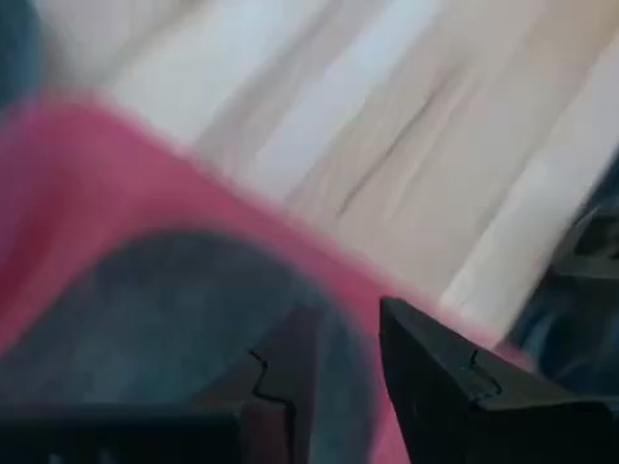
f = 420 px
Input: what is distance of the spot at 417,36 to the camera
Answer in centimeters.
Output: Approx. 21.6 cm
Input: Is the spot at 9,89 located more distant from the camera compared to the spot at 341,105?
Output: No
Input: Tell me the distance from the viewpoint to the spot at 44,212. Answer in centimeters.
Output: Approx. 16.4 cm
Input: Which has the larger distance to the camera, the spot at 40,163 or the spot at 464,213?
Output: The spot at 464,213
Input: Could you work out the distance between the spot at 417,36 and the spot at 9,89 (centimeters)?
Output: Approx. 18.6 cm
Input: How far does the spot at 526,361 lie from the point of view of this shot (centimeters)?
Output: Approx. 22.1 cm
